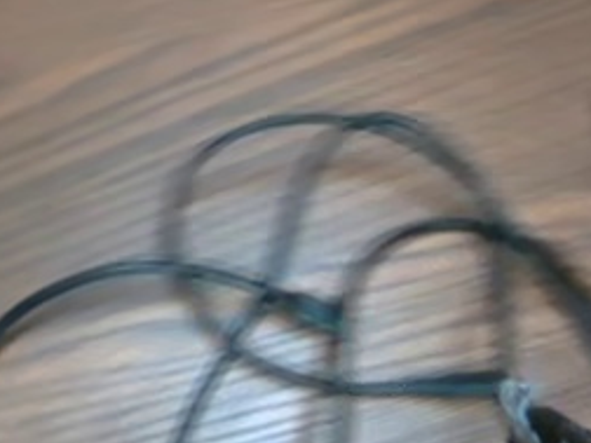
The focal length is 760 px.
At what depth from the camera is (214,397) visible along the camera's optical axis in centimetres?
28.7

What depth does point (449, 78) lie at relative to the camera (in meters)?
0.358

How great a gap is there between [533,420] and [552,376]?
0.753 feet

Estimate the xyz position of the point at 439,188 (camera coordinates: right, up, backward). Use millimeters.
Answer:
(60, 15, -335)

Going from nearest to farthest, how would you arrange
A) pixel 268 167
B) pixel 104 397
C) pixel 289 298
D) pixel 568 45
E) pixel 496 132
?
1. pixel 104 397
2. pixel 289 298
3. pixel 268 167
4. pixel 496 132
5. pixel 568 45

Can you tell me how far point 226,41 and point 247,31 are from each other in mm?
12

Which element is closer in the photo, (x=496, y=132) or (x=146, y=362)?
(x=146, y=362)

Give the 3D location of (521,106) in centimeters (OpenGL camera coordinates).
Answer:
(10.1, 5.3, -35.8)

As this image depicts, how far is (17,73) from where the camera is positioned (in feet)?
1.062

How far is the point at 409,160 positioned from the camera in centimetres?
33.8

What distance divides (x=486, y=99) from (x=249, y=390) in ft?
0.561

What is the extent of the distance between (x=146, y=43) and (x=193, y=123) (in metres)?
0.047

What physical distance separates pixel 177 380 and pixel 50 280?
63 millimetres

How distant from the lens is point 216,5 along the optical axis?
35.4 cm

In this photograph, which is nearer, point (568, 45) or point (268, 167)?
point (268, 167)

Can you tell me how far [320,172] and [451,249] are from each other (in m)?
0.062

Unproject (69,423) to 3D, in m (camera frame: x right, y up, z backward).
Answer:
(-0.083, -0.073, -0.274)

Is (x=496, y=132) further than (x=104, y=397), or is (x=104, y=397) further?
(x=496, y=132)

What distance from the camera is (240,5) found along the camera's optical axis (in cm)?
35.6

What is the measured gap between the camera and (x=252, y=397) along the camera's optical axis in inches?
11.38

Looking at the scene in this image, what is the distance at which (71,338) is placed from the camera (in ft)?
0.937

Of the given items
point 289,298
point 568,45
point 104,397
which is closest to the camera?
point 104,397

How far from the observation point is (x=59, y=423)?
10.78 inches
